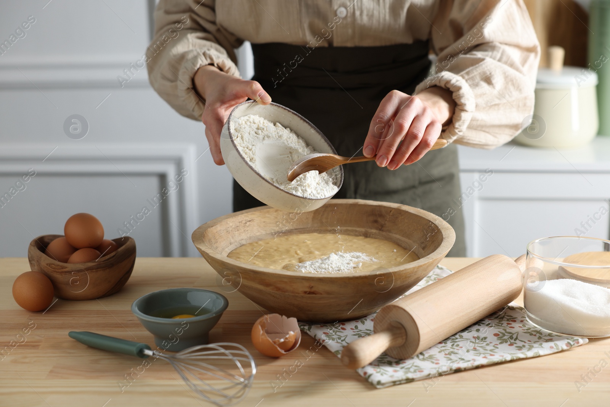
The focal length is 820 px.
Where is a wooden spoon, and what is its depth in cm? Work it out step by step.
Position in the image: (334, 161)
Edge pixels: (288, 170), (447, 142)
Size in the image = sqrt((447 - 288)^2 + (170 - 142)^2) = 161 px
True size: about 22.2 cm
Depth = focal length * true size / size in the image = 820 * 22.2 / 161 = 113.1 cm
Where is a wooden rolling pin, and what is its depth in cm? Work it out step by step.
Position in the image: (438, 311)
Edge pixels: (341, 361), (524, 265)
Size in the image = sqrt((524 - 341)^2 + (361 - 265)^2) = 207 px
True size: about 25.0 cm
Depth = focal length * true size / size in the image = 820 * 25.0 / 207 = 99.0 cm
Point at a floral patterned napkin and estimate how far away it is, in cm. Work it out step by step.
Position in the image: (448, 351)
Edge pixels: (301, 329), (587, 339)
Size in the image = sqrt((587 - 301)^2 + (339 - 329)^2) = 286 px
True size: about 35.2 cm
Depth = focal length * true size / size in the image = 820 * 35.2 / 286 = 100.9 cm
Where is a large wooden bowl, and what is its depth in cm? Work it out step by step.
Position in the image: (325, 285)
Edge pixels: (208, 262), (448, 251)
Size in the image = sqrt((448 - 208)^2 + (262 - 251)^2) = 240 px
True size: about 31.0 cm
Depth = focal length * true size / size in the image = 820 * 31.0 / 240 = 105.9 cm
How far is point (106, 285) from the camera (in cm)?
114.8
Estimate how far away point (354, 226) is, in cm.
126.0
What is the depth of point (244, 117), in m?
1.139
